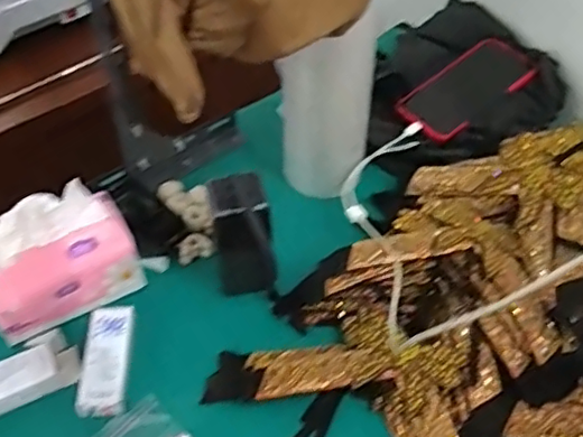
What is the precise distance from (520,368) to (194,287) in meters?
0.321

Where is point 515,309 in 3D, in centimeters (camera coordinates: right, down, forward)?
(19.8, 8.1, 58.6)

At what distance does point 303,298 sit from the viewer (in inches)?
25.27

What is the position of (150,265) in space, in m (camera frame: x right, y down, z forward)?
(-0.151, 0.050, 0.688)

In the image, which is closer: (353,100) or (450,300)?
(450,300)

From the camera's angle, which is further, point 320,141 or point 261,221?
point 320,141

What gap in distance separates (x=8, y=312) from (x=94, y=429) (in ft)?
0.453

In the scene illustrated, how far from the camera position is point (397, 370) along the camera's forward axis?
576mm

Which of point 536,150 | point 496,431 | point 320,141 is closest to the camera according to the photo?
point 496,431

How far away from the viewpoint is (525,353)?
0.571m

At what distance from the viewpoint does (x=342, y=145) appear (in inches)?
28.00

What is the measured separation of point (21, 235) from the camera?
23.99 inches

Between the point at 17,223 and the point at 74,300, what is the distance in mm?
93

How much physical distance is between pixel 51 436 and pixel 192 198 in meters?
0.287

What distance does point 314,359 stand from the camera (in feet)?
1.953

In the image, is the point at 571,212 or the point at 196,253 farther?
the point at 196,253

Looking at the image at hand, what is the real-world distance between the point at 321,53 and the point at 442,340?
29.5 cm

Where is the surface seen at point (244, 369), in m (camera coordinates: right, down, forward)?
(-0.043, 0.139, 0.596)

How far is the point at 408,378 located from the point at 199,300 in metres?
0.222

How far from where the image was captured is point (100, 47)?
940mm

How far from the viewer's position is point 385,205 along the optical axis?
2.445 ft

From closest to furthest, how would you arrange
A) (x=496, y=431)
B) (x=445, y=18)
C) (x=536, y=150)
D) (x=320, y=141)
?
1. (x=496, y=431)
2. (x=536, y=150)
3. (x=320, y=141)
4. (x=445, y=18)

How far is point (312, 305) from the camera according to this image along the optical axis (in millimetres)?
639
